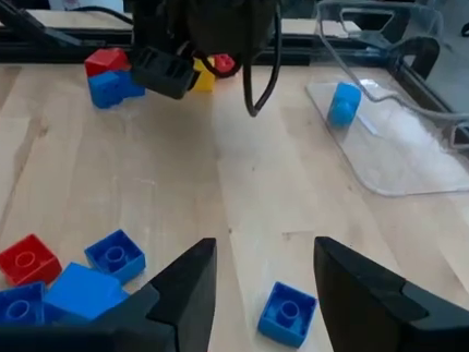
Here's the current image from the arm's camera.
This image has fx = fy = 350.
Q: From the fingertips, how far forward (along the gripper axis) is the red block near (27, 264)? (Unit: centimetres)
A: about 12.4 cm
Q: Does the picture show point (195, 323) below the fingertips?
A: yes
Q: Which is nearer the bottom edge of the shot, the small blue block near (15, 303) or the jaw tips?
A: the small blue block near (15, 303)
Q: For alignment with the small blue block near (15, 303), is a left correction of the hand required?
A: yes
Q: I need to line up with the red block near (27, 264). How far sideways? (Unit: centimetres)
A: left: 15.7 cm
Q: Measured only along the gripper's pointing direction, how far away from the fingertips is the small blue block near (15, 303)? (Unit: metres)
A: about 0.091 m
